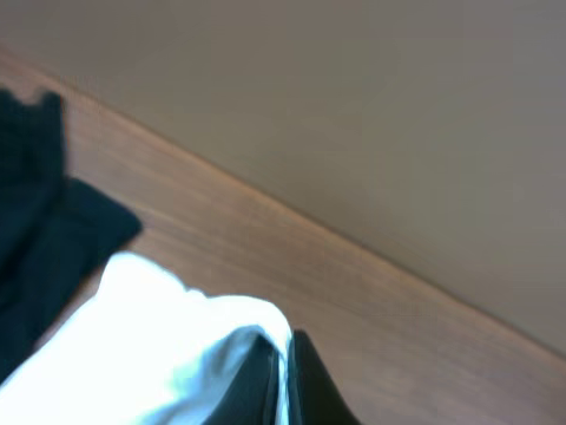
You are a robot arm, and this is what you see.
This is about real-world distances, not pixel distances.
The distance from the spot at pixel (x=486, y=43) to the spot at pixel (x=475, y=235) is 233 mm.
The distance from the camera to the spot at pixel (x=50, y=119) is 415 mm.
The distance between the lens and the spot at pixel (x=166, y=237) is 411 mm.
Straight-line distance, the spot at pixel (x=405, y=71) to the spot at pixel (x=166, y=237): 284 mm.
